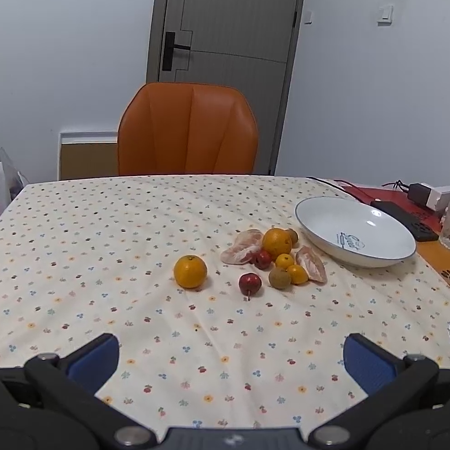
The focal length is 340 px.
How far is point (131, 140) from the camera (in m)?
1.056
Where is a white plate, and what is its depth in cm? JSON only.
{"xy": [352, 232], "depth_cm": 57.3}
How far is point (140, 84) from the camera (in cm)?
176.2
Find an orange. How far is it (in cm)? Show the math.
Location: (190, 270)
Endpoints: (173, 272), (206, 272)
Span in the image = 206 − 173 = 33 px
Physical span ≈ 3.9 cm
Depth = focal length × physical span / span in the image = 340 × 3.9 / 33 = 40.2 cm
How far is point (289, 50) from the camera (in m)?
1.861
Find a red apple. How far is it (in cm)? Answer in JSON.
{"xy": [250, 283], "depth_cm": 39.6}
